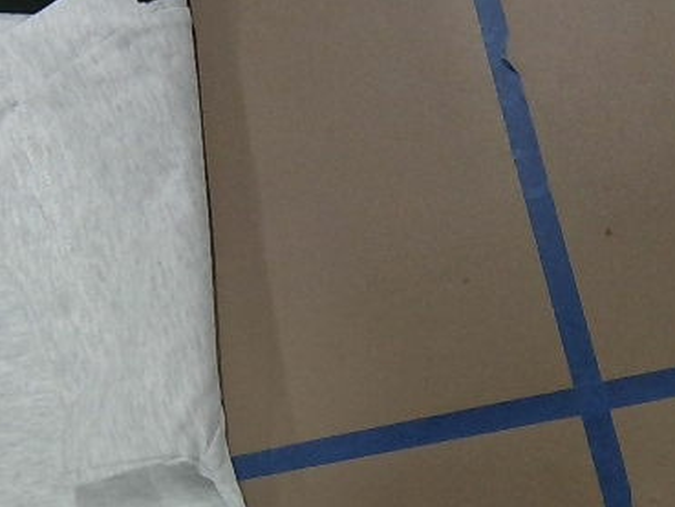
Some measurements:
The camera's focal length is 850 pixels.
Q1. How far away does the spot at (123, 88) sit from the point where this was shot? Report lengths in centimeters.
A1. 35.3 centimeters

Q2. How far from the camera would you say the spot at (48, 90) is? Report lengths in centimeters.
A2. 37.1 centimeters

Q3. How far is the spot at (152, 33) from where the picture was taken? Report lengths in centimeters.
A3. 34.9 centimeters

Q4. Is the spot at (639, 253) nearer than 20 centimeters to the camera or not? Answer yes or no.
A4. No

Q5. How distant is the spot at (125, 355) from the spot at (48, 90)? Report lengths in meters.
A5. 0.127 meters

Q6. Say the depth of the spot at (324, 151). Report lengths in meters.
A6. 0.346 meters

